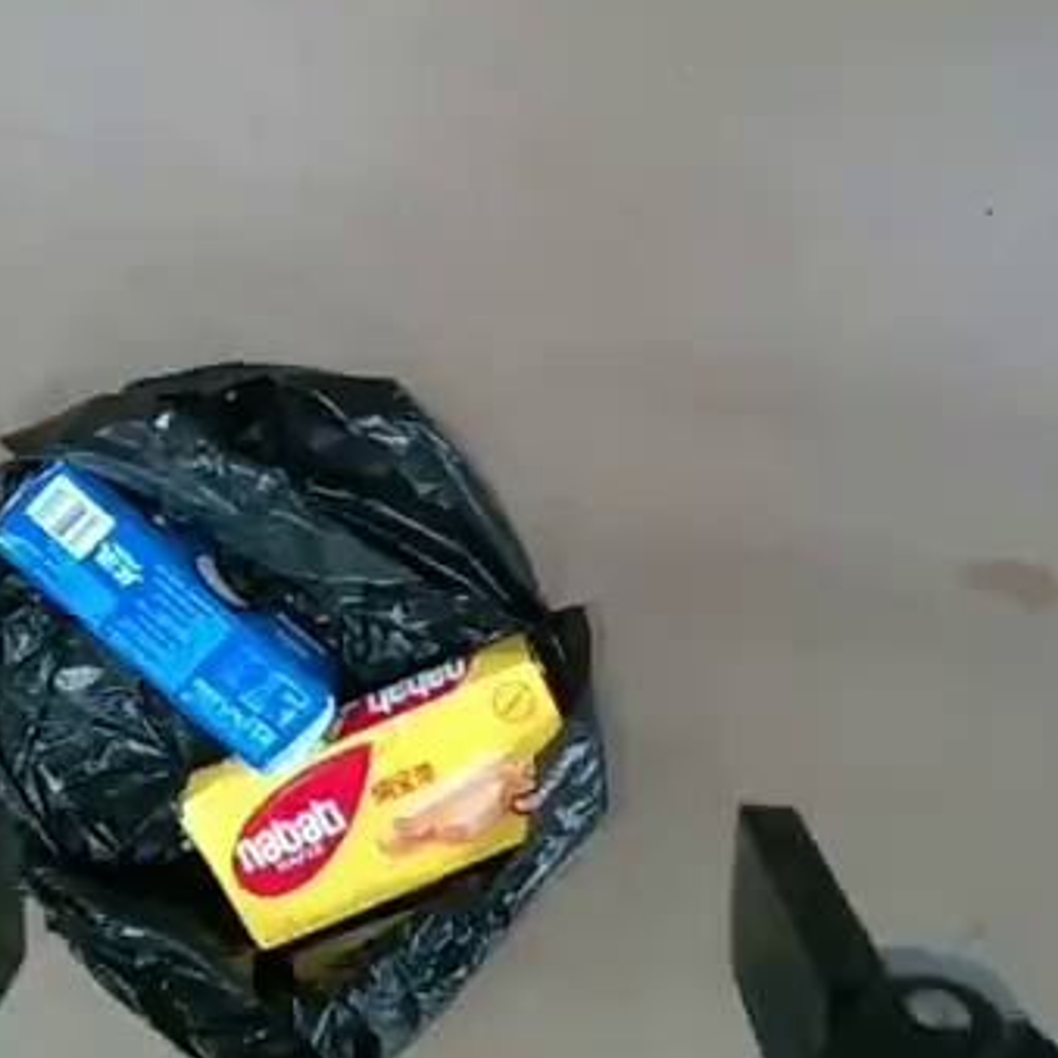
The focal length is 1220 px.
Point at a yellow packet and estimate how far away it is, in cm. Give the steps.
Position in the image: (376, 800)
Edges: (212, 872), (561, 721)
Apparent span = √((561 - 212)² + (872 - 721)²) = 380 px
True span ≈ 19.9 cm
Depth = focal length · true span / apparent span = 1220 · 19.9 / 380 = 63.9 cm
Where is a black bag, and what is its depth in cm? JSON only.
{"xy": [117, 744], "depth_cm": 64.8}
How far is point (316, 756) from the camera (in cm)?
61.6
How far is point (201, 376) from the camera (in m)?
0.60
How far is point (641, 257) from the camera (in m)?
0.60
